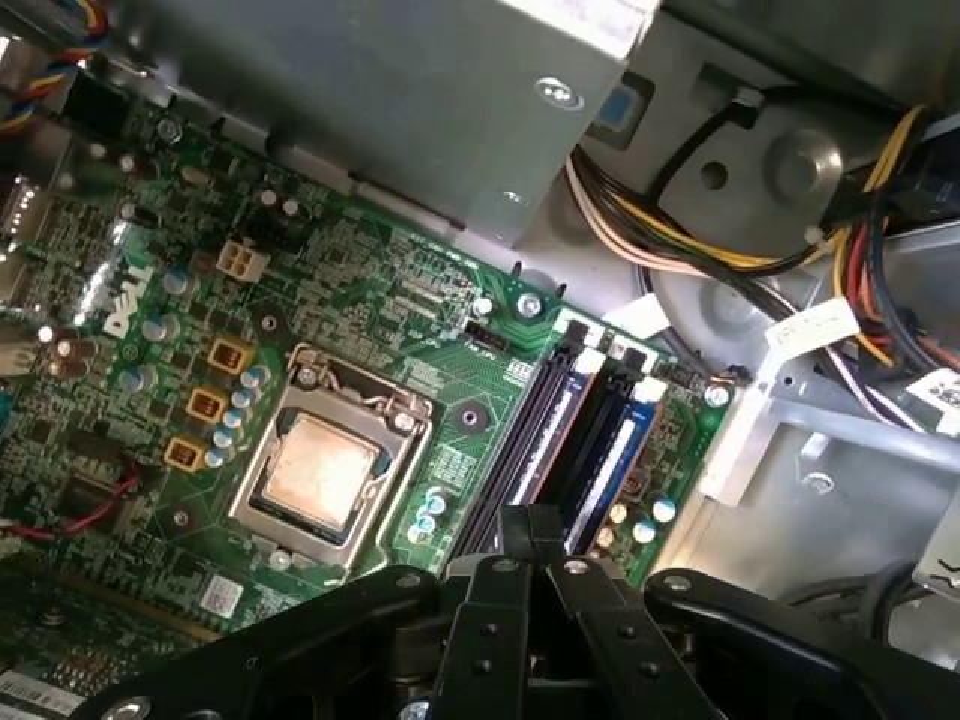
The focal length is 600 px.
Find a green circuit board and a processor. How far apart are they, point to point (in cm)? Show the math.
Green circuit board: pixel (434, 302), depth ~ 20.1 cm
Processor: pixel (324, 473), depth ~ 19.9 cm
Offset in the image plane ~ 6.8 cm
Depth offset = 20.1 - 19.9 = 0.2 cm
Straight-line distance = sqrt(offset in the image plane**2 + depth offset**2) = sqrt(6.8**2 + 0.2**2) = 6.8 cm
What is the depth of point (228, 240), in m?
0.185
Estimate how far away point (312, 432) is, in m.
0.198
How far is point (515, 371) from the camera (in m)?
0.204
